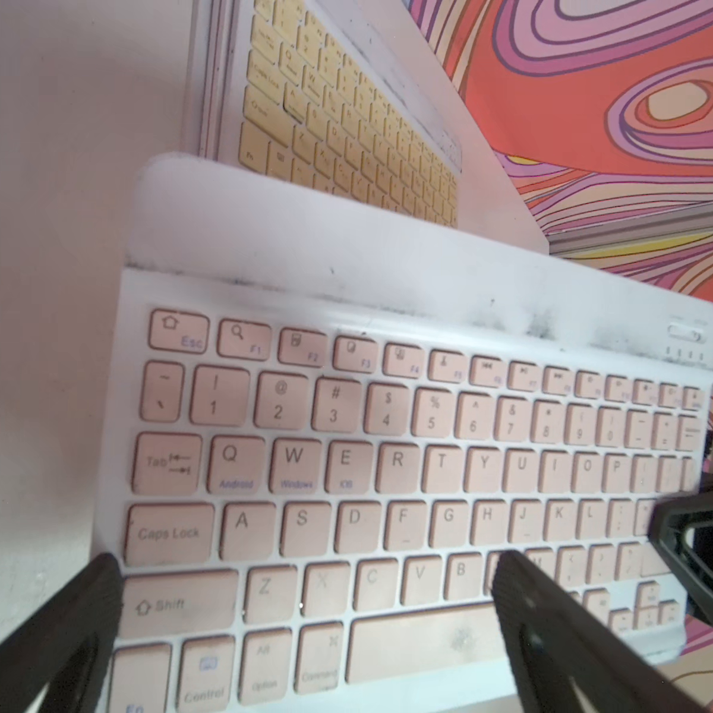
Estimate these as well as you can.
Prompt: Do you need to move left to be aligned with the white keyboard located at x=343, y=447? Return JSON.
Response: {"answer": false}

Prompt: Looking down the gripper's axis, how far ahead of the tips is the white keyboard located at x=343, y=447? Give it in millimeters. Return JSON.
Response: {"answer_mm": 32}

